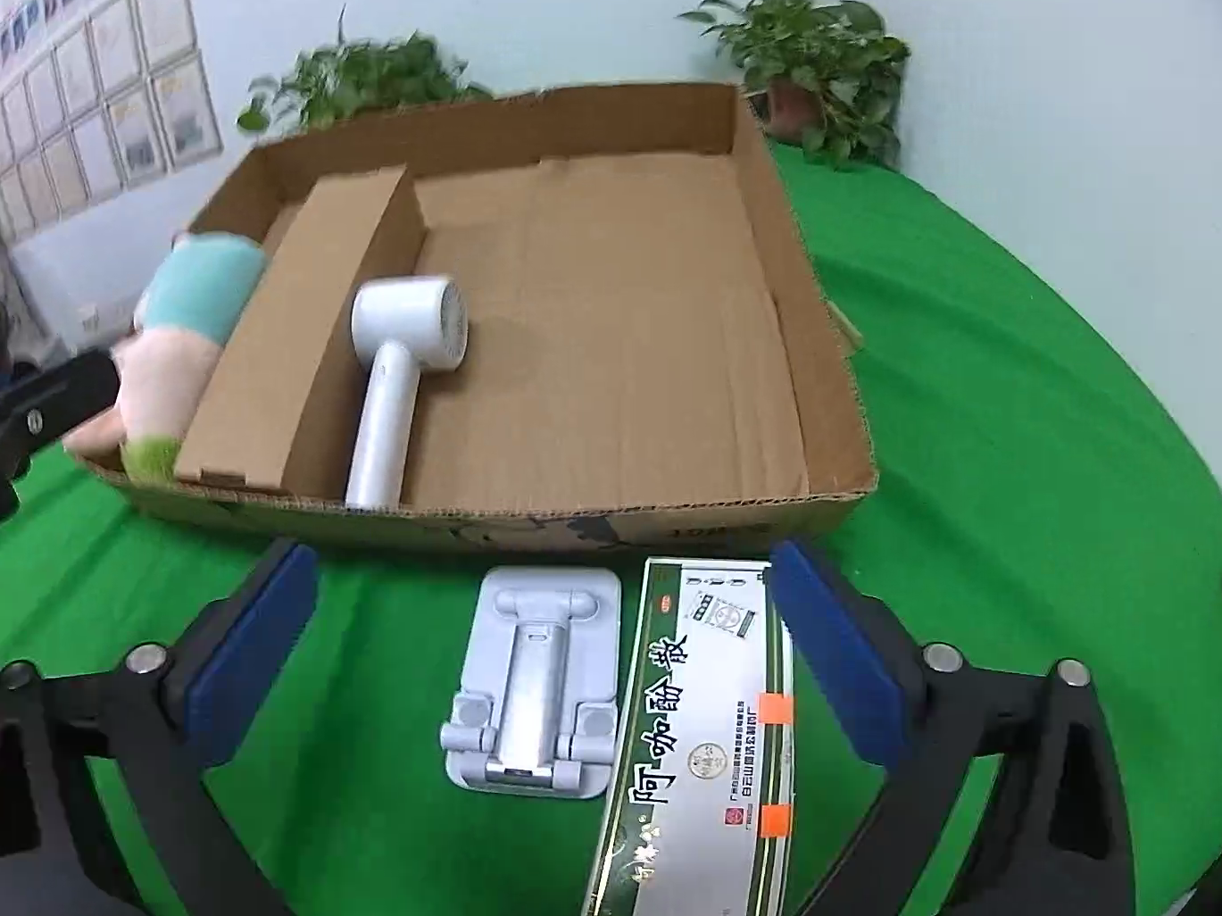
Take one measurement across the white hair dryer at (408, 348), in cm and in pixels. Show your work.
True size ~ 11.7 cm
Opposite edges: (404, 472), (411, 276)
Apparent size = sqrt((411 - 404)**2 + (472 - 276)**2) = 196 px
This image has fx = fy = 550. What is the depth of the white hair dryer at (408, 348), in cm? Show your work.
Distance from the camera = focal length * true size / apparent size = 550 * 11.7 / 196 = 32.8 cm
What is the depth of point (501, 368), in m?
0.35
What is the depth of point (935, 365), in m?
0.36
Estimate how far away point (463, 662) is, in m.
0.23
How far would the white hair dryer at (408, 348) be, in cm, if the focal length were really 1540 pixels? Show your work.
Distance from the camera = focal length * true size / apparent size = 1540 * 11.7 / 196 = 91.9 cm
